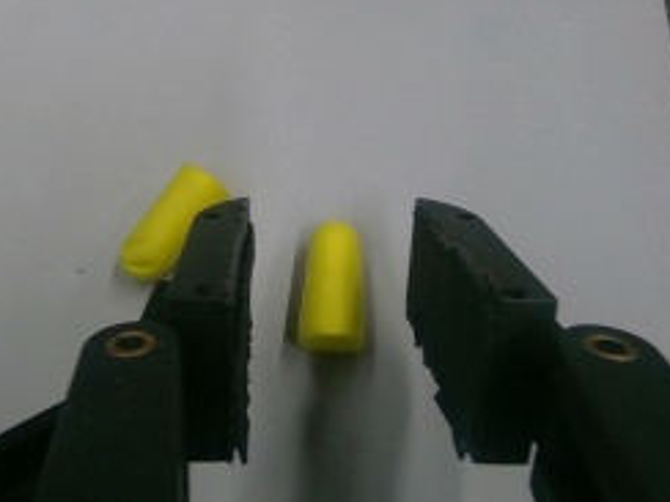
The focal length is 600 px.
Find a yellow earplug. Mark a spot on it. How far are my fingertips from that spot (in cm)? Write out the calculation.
Where the fingertips would meet: at (331, 251), depth ≈ 11.4 cm
Yellow earplug: at (330, 286), depth ≈ 11.0 cm
Forward = object depth - fingertip depth = 11.0 - 11.4 = -0.4 cm
Right of the fingertips ≈ 0.0 cm
Down from the fingertips ≈ 0.6 cm
Total distance = √(forward² + right² + down²) = √((-0.4)² + 0.0² + 0.6²) = 0.7 cm
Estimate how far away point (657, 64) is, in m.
0.149
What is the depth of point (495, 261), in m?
0.078
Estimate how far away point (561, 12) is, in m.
0.156
